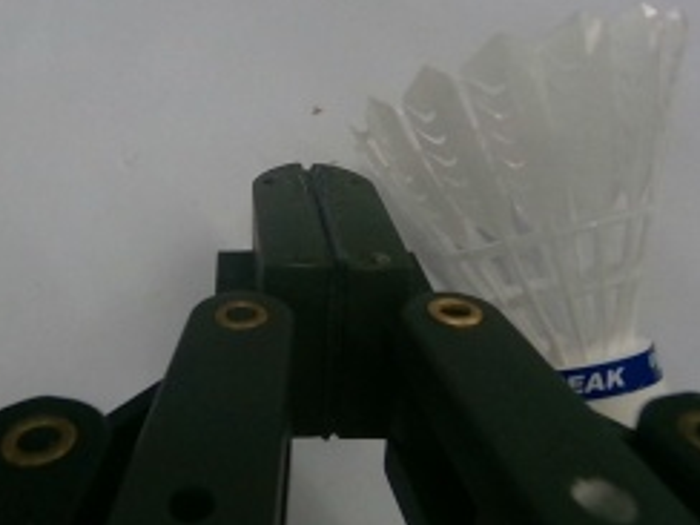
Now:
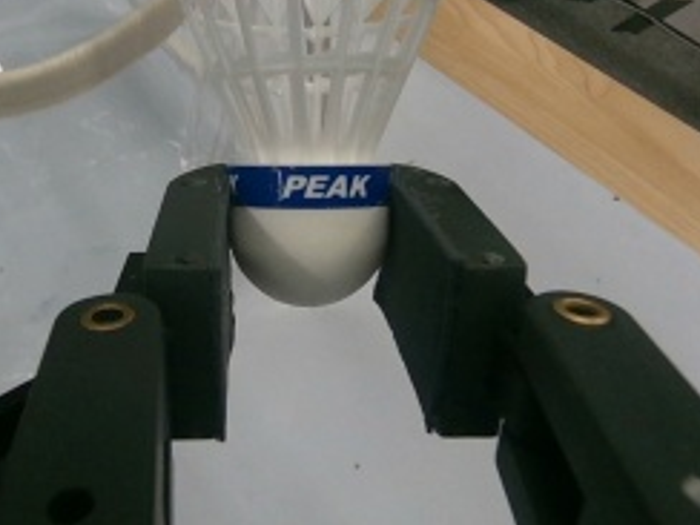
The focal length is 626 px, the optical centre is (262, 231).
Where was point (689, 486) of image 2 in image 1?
on the gripper
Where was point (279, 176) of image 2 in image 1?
moved
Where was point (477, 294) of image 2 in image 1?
on the gripper
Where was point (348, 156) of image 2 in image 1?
moved
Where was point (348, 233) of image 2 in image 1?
moved
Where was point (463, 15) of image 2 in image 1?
out of view
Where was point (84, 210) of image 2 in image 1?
out of view
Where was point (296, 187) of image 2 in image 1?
moved
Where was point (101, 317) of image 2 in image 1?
on the gripper
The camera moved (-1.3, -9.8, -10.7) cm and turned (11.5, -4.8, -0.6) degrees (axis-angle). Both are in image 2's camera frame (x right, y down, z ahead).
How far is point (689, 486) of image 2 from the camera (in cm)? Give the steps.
Match in image 1: it moves with the camera, so can't triangulate
Depth by eye ≈ 5.0 cm
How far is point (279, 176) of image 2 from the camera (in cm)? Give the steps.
Match in image 1: it moved, so can't triangulate
Depth by eye ≈ 9.8 cm
